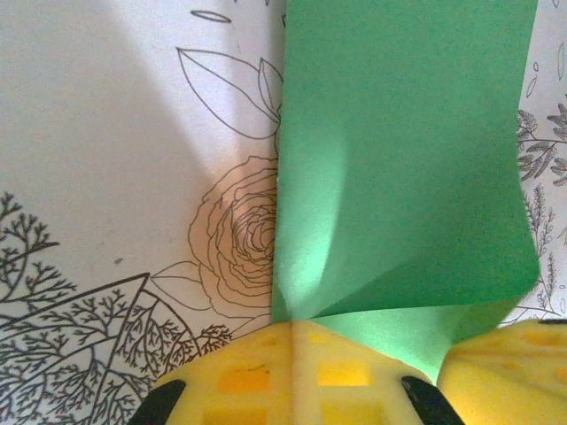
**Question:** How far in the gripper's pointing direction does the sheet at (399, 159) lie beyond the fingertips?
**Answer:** 0.025 m.

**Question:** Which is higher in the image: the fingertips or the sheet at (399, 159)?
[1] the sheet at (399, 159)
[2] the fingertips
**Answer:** [1]

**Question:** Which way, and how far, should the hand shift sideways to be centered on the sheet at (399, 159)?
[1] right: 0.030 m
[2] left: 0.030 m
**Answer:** [1]

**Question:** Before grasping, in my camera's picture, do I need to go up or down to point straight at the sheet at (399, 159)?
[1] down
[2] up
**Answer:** [2]

